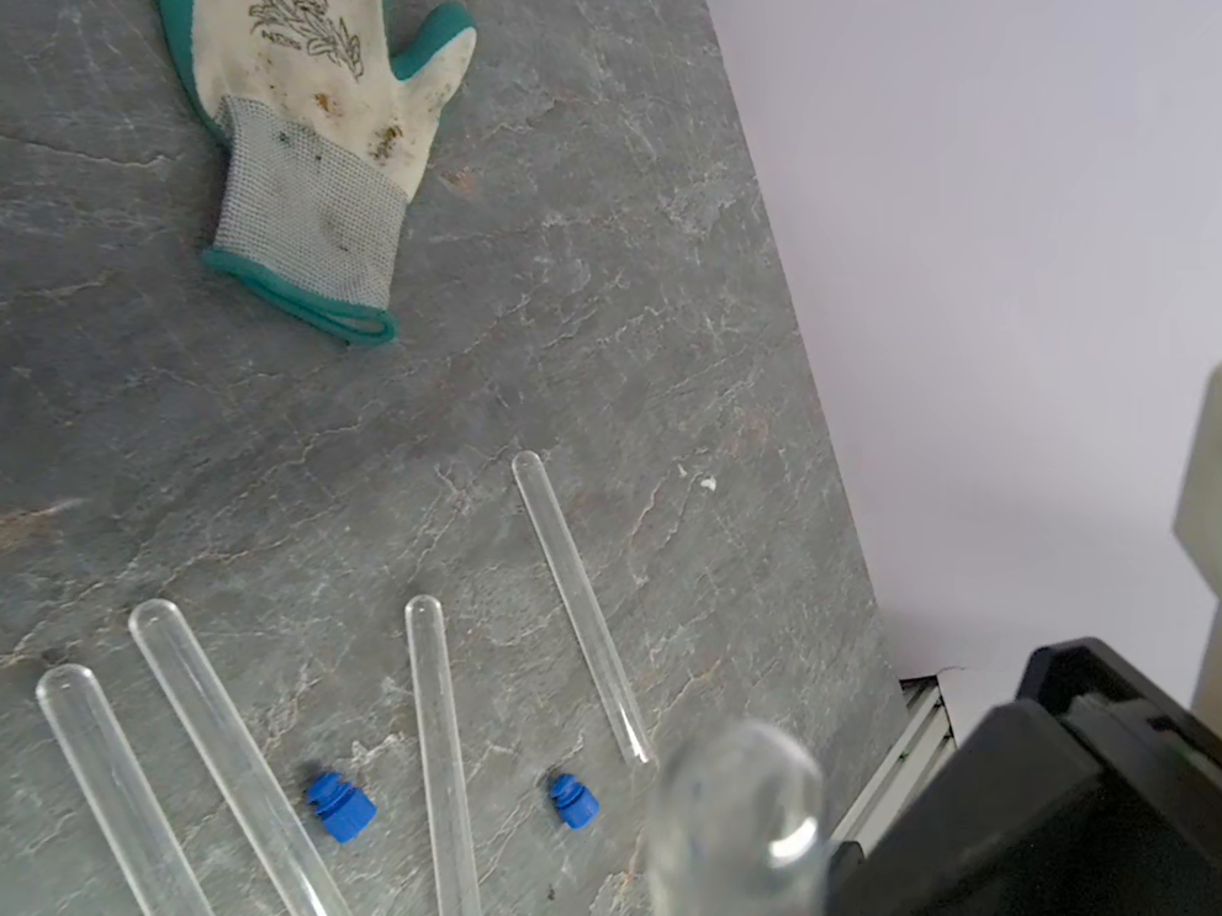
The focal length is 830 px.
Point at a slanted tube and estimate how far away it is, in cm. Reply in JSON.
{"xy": [534, 482], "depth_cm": 38.4}
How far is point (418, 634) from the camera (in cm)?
32.2
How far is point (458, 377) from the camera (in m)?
0.36
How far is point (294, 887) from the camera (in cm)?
26.5
